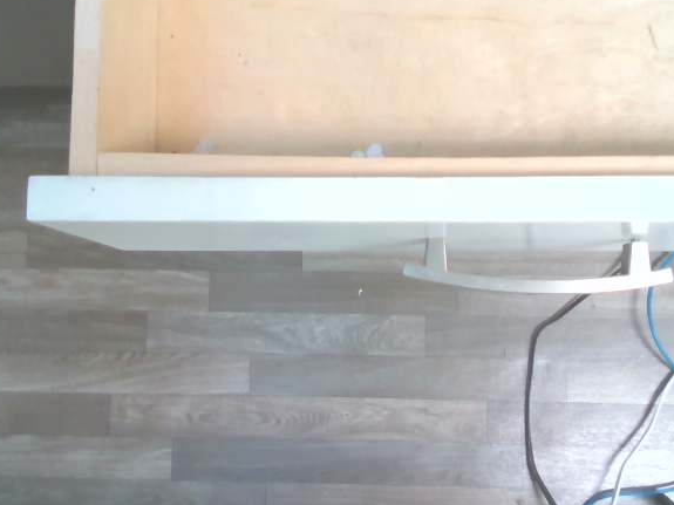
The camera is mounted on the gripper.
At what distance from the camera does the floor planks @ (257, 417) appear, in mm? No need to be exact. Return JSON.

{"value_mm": 1101}

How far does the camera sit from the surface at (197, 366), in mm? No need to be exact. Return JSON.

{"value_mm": 1111}

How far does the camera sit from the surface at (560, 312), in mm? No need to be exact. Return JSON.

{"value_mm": 1095}

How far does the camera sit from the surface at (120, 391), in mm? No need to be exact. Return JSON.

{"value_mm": 1115}

